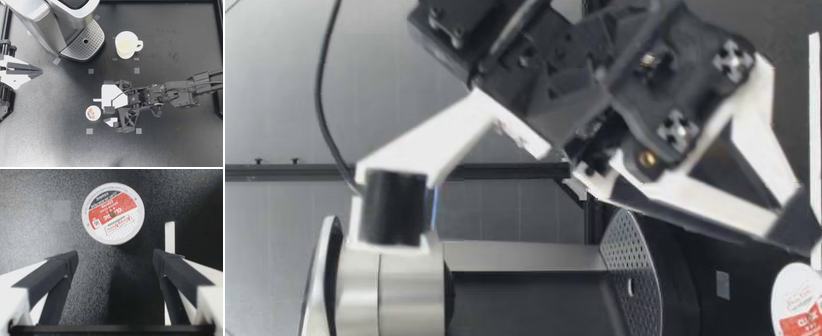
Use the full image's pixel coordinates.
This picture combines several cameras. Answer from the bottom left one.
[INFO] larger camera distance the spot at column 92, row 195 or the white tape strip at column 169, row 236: the white tape strip at column 169, row 236
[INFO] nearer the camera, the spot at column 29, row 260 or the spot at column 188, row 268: the spot at column 188, row 268
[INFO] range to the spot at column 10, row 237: 22 centimeters
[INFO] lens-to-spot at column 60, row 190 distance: 22 centimeters
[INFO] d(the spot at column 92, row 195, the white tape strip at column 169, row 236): 8 centimeters
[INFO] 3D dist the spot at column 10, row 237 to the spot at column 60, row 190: 7 centimeters
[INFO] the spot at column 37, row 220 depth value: 22 centimeters
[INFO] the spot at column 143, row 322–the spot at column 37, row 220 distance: 14 centimeters
